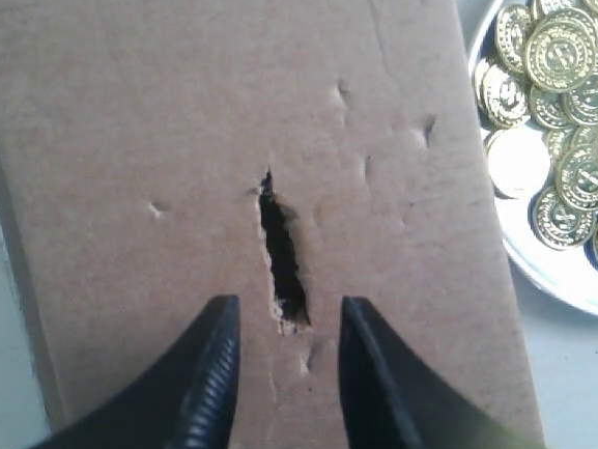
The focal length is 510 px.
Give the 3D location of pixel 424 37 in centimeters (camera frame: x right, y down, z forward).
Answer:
(3.6, -5.4, 14.6)

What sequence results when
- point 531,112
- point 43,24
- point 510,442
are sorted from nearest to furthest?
point 510,442, point 43,24, point 531,112

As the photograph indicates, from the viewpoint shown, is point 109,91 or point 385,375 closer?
point 385,375

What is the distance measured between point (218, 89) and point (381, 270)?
0.228 ft

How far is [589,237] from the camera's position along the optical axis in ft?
0.87

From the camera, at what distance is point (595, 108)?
0.26 m

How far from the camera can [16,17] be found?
13.4 cm

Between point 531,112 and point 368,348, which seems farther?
point 531,112

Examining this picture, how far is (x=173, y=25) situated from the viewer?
13.8cm

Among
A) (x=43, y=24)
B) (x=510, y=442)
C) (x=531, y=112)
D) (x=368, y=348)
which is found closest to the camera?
(x=510, y=442)

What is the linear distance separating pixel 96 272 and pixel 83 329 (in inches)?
0.63

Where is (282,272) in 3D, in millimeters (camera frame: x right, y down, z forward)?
(-5, 14, 147)

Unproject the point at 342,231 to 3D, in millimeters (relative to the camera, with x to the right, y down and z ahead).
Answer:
(13, 2, 147)

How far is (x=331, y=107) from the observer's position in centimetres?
14.4

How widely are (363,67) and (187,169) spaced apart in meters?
0.06

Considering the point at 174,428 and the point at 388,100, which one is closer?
the point at 174,428

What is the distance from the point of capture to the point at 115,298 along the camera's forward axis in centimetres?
14.2

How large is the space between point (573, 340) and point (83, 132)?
257 millimetres

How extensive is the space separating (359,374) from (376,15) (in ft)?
0.33

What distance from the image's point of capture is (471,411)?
0.08 m

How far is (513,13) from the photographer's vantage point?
24.5 centimetres

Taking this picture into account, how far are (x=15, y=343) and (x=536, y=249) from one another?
258mm

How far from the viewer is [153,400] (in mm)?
75
